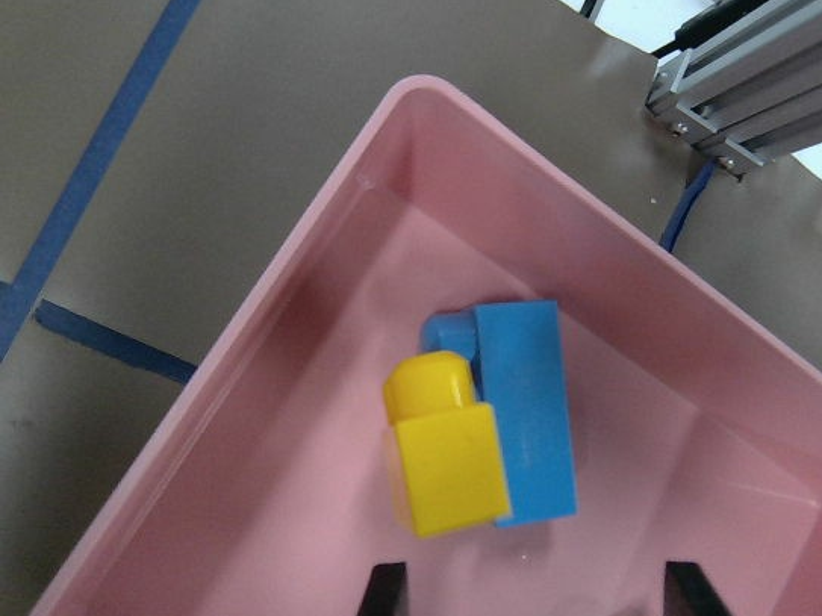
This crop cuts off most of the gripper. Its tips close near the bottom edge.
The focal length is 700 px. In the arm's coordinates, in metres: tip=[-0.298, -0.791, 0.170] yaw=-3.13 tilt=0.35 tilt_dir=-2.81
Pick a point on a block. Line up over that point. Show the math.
Block: at (445, 450)
Spot straight below the gripper: (433, 497)
Error right in the picture ≈ 0.005 m
Error up in the picture ≈ 0.017 m
Picture right, in the arm's axes = (cos(yaw), sin(yaw)) = (cos(-3.13), sin(-3.13)) = (-1.000, -0.012)
Picture up, in the arm's axes = (-sin(yaw), cos(yaw)) = (0.012, -1.000)
Move = error right * picture right + error up * picture up = 0.005 * (-1.000, -0.012) + 0.017 * (0.012, -1.000) = (-0.005, -0.017) m
Goal = tip + move = (-0.298, -0.791) + (-0.005, -0.017) = (-0.303, -0.808) m
Distance to move = sqrt((-0.005)^2 + (-0.017)^2) = 0.018 m
Lined up already (within 0.02 m)? 0.018 < 0.02, so yes
